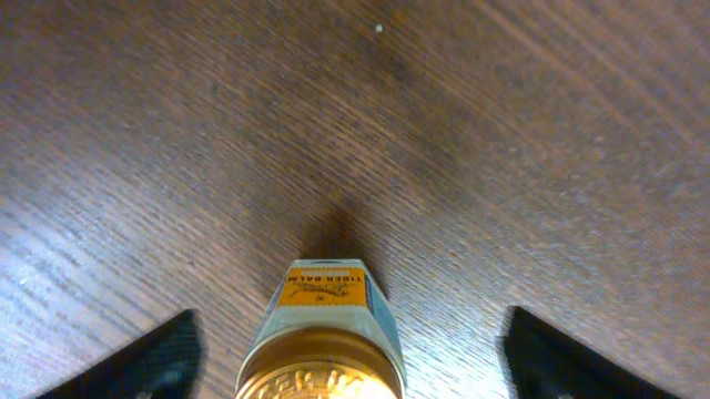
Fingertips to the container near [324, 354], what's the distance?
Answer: About 2 cm from the container.
